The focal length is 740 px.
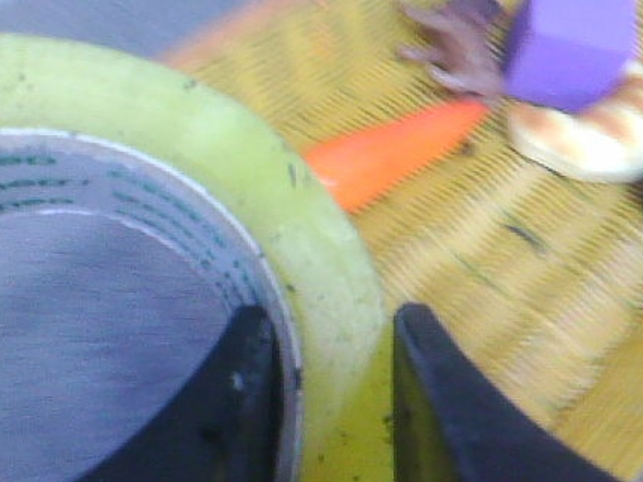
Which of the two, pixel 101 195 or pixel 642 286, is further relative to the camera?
pixel 642 286

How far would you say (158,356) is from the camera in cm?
15.1

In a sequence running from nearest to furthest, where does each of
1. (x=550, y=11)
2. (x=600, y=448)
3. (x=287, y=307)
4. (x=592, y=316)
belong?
(x=287, y=307)
(x=600, y=448)
(x=592, y=316)
(x=550, y=11)

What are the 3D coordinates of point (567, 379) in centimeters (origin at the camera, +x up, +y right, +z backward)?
(-6.9, 12.4, -38.0)

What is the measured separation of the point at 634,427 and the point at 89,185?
0.291m

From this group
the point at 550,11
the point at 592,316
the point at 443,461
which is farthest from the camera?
the point at 550,11

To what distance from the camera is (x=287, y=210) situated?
122mm

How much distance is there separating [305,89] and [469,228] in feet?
0.397

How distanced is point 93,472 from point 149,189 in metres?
0.065

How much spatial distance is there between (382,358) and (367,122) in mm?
326

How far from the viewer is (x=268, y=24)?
37.4cm

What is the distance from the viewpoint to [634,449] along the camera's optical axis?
32.6 cm

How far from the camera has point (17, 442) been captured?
14.3 centimetres

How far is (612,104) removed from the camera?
43.9cm

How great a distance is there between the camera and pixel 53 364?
0.479ft

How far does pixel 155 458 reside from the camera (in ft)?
0.237

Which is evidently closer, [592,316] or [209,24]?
[592,316]

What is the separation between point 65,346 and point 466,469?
97 mm

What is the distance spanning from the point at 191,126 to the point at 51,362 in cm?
5.7

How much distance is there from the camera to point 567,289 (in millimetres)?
405

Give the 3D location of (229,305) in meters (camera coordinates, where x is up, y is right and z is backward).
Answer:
(-0.013, -0.019, -0.150)

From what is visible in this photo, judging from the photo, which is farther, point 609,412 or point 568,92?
point 568,92

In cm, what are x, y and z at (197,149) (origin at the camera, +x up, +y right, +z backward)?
(1.5, -2.0, -12.1)
